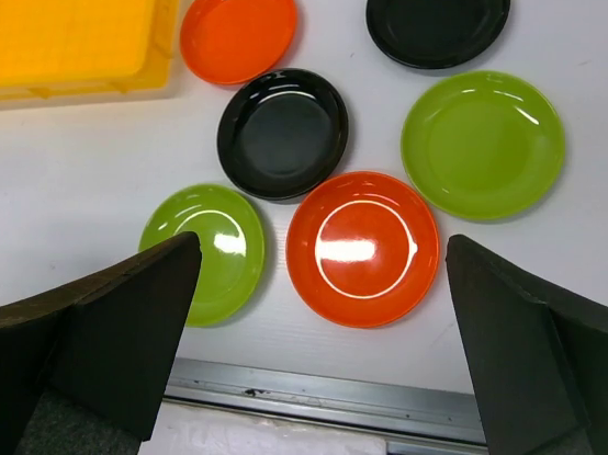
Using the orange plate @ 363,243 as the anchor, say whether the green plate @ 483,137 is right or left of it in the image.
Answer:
right
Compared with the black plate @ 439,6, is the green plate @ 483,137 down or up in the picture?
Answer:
down
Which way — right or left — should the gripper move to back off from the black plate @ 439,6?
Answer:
left
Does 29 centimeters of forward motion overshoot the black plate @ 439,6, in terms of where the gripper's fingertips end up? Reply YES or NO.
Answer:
NO
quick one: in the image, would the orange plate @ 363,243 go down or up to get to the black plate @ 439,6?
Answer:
up
